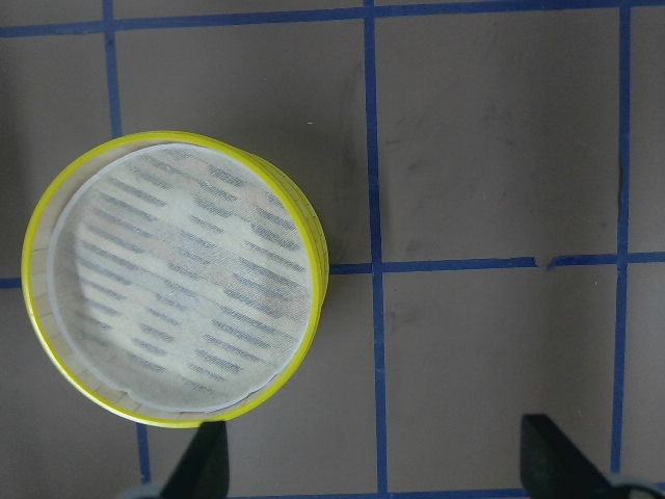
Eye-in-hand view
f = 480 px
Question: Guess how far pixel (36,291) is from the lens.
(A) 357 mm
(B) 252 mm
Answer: (A)

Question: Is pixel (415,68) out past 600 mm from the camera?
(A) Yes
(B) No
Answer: (B)

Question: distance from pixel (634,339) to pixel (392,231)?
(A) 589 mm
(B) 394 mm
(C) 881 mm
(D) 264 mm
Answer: (D)

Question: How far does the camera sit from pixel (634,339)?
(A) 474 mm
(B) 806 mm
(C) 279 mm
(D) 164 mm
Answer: (A)

